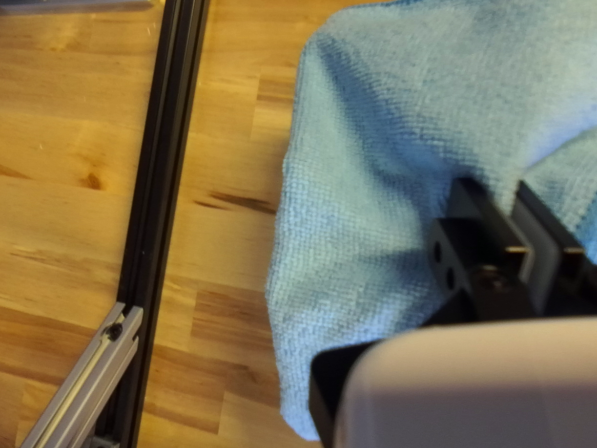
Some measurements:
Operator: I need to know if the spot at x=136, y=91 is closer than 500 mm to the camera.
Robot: yes
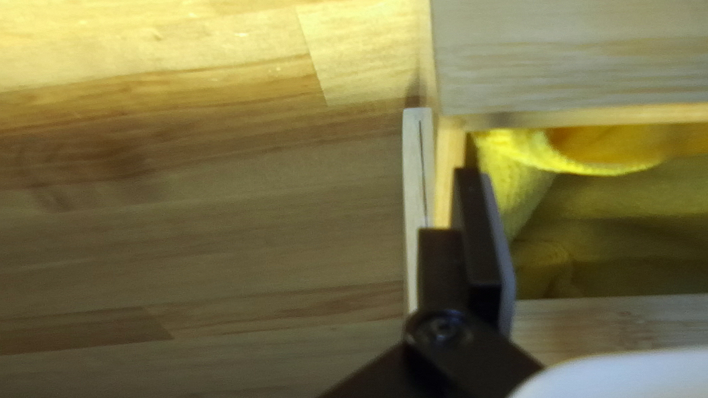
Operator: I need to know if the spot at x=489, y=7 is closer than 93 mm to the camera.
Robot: no
